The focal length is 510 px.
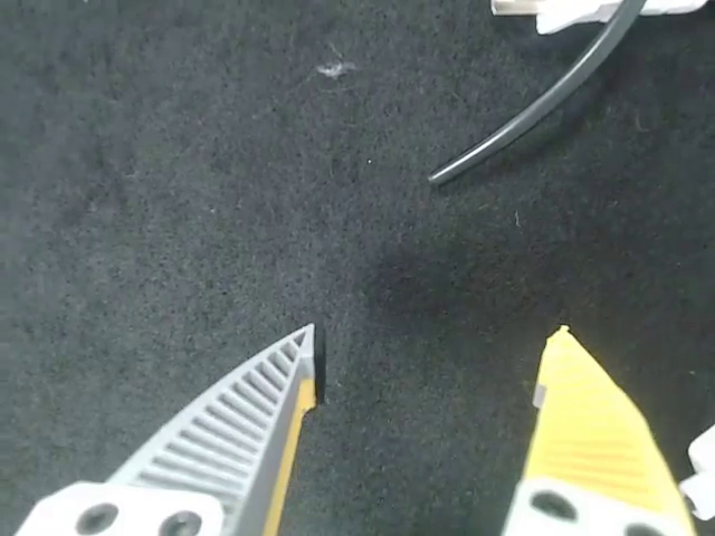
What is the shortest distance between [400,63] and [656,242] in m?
0.090

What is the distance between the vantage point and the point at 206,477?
8.1cm

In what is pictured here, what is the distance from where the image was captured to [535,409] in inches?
6.18

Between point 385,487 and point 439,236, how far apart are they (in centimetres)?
8.2

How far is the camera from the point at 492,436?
159mm

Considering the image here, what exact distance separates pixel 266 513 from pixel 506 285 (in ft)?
0.314

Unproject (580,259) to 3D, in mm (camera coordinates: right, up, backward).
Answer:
(68, 1, -149)

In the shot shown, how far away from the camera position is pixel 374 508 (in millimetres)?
165

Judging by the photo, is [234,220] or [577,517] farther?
[234,220]

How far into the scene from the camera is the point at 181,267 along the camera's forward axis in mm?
153

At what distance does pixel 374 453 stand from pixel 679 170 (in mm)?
123

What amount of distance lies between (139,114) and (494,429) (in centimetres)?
14.2

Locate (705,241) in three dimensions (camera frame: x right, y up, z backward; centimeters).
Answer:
(10.4, 0.6, -14.7)

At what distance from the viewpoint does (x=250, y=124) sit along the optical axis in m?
0.144

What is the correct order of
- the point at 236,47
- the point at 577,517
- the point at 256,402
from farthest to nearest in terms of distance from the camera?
1. the point at 236,47
2. the point at 256,402
3. the point at 577,517

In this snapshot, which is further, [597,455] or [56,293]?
[56,293]

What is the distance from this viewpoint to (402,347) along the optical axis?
0.508 ft

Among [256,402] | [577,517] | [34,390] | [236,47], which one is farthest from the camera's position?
[34,390]

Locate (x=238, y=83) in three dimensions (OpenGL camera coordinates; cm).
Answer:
(-3.0, 5.0, -14.2)

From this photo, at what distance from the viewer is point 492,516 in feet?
0.539

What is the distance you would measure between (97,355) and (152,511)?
102 millimetres

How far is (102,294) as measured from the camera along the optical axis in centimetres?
15.5

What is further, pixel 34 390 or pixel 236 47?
pixel 34 390
